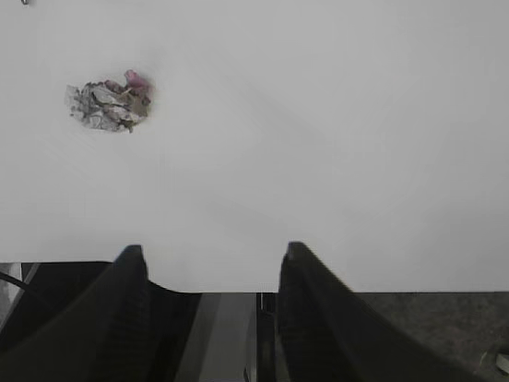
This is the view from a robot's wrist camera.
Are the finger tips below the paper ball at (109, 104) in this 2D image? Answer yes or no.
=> yes
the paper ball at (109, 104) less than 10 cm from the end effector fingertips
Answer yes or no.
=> no
